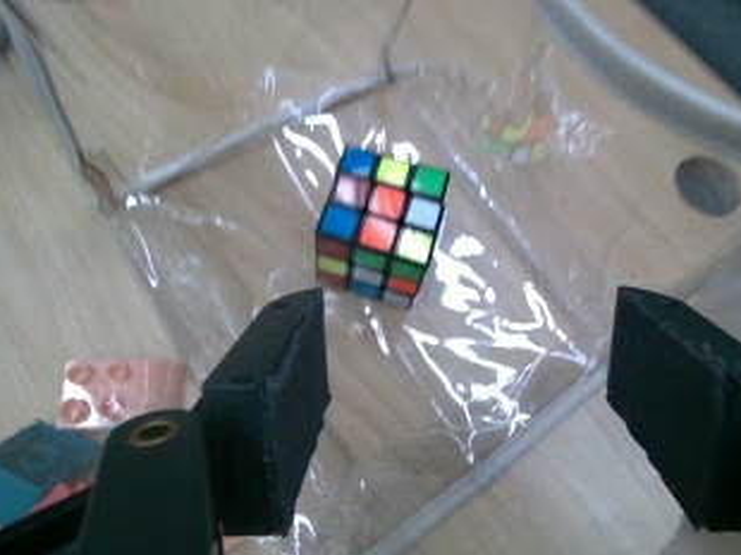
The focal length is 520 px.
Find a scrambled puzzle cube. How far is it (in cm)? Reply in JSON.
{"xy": [381, 218], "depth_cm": 24.7}
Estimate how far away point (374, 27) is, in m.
0.37
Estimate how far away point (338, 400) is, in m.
0.27
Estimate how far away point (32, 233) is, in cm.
28.0
